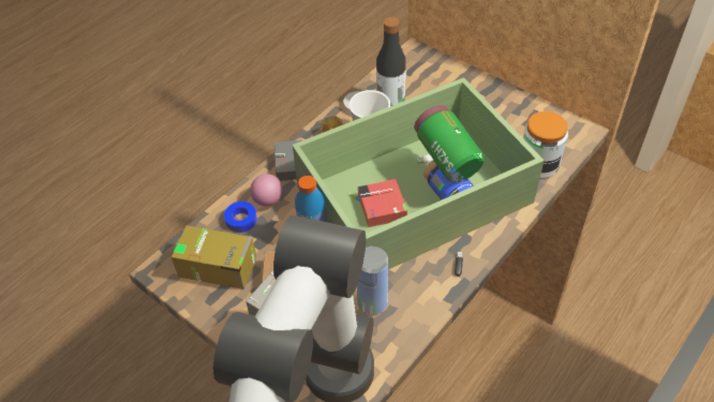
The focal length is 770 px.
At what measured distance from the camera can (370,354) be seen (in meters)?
1.237

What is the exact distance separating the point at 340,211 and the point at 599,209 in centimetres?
138.5

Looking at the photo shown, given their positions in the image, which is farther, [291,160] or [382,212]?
[291,160]

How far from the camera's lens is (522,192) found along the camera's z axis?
142.6 cm

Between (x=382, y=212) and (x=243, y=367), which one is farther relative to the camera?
(x=382, y=212)

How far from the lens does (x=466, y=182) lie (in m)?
1.426

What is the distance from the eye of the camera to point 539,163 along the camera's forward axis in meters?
1.384

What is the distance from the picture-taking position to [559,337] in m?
2.160

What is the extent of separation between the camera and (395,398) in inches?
80.85

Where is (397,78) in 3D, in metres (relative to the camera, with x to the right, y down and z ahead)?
(0.082, -0.248, 1.551)

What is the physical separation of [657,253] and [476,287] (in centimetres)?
120.0

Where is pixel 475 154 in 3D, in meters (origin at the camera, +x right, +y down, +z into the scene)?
(0.211, -0.082, 1.365)

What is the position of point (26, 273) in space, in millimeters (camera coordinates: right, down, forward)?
(-1020, 225, 2342)

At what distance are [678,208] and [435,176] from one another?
1.321 metres

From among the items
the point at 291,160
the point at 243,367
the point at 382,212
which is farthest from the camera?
the point at 291,160

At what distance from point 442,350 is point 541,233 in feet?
1.468

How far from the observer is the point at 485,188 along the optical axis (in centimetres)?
135.2

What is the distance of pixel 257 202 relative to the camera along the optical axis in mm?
1456

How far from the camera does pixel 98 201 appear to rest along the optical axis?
8.286 feet

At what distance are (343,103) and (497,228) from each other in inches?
18.04

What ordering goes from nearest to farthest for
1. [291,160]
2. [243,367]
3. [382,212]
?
[243,367] < [382,212] < [291,160]

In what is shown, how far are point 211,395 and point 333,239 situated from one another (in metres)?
1.294
